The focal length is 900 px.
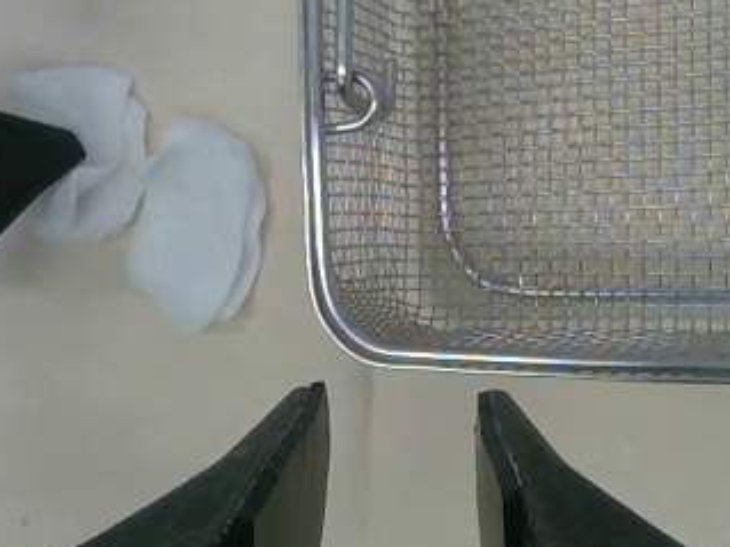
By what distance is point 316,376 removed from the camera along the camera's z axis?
0.33 m

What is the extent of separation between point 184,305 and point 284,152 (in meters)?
0.07

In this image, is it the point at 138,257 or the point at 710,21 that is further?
the point at 138,257

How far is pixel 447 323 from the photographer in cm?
30.7

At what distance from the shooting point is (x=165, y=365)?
354 millimetres

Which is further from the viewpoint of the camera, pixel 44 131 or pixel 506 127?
pixel 44 131

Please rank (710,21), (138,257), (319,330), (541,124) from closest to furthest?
(710,21) → (541,124) → (319,330) → (138,257)

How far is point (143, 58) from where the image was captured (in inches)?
13.92

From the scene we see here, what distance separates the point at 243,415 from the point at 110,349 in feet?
0.21

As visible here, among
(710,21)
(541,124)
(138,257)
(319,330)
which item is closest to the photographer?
(710,21)

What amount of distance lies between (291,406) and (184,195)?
0.22 metres

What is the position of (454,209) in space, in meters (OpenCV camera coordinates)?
(0.031, -0.022, 0.306)

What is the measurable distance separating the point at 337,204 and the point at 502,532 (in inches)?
6.96

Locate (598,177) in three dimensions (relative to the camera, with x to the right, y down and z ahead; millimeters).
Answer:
(76, -31, 286)

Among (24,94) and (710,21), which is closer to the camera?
(710,21)

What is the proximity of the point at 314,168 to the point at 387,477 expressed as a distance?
0.404 ft

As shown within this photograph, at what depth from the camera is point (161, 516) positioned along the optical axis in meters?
0.09

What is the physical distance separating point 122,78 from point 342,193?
0.455ft

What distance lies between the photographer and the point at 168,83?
1.147 feet

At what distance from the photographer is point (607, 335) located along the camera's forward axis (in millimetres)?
277

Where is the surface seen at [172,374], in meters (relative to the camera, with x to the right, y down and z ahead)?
(-0.074, 0.039, 0.353)

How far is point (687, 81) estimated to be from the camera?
0.27 metres

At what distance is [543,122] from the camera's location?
0.962 feet
